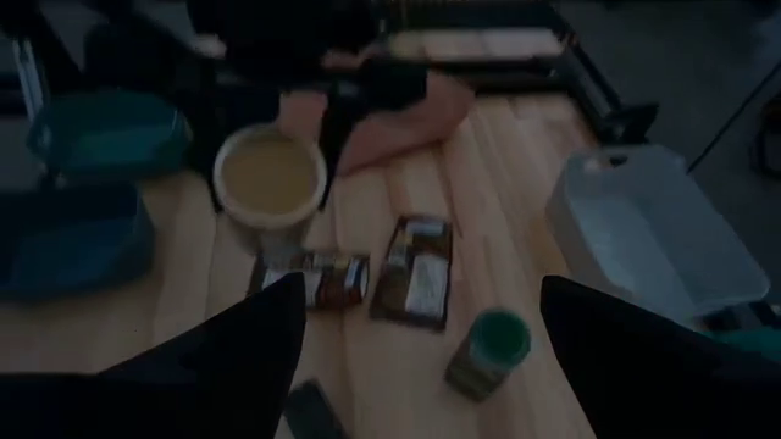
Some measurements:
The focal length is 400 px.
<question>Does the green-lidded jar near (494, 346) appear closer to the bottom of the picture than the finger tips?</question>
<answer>yes</answer>
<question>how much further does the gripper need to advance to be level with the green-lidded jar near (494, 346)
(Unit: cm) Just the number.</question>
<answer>14.3</answer>
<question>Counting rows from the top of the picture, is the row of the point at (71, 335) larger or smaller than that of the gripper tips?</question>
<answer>larger</answer>
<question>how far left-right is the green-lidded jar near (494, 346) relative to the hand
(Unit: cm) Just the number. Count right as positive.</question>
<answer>6.3</answer>
